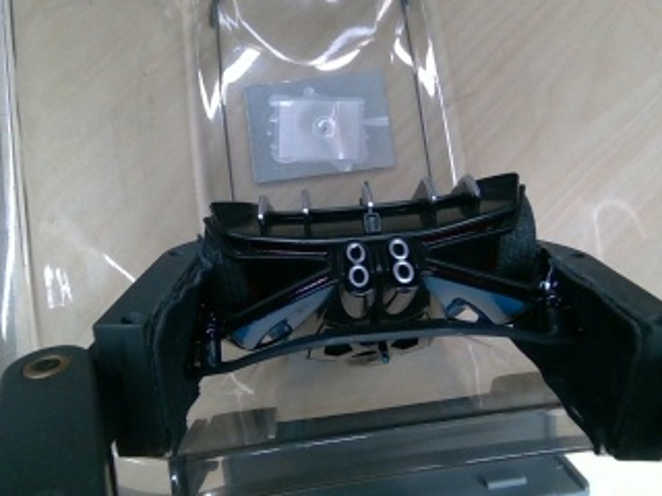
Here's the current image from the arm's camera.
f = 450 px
**Question:** From this vantage point, how far off is the spot at pixel 549,106?
**Answer:** Approximately 234 mm.

**Question:** The spot at pixel 499,306 to the spot at pixel 549,106, how far?
**Answer:** That's roughly 183 mm.

**Question:** Could you check if the spot at pixel 414,91 is closer to the camera than 400 mm? True or false?
**Answer:** True.

**Question:** How far is the spot at pixel 499,306 from where the picture was taken?
**Answer:** 93 mm.

**Question:** Kindly provide the distance between the spot at pixel 433,127 and the spot at pixel 516,358.
**Answer:** The distance is about 123 mm.

**Question:** Guess how far the spot at pixel 516,358 is from the lens.
**Answer:** Estimated at 221 mm.

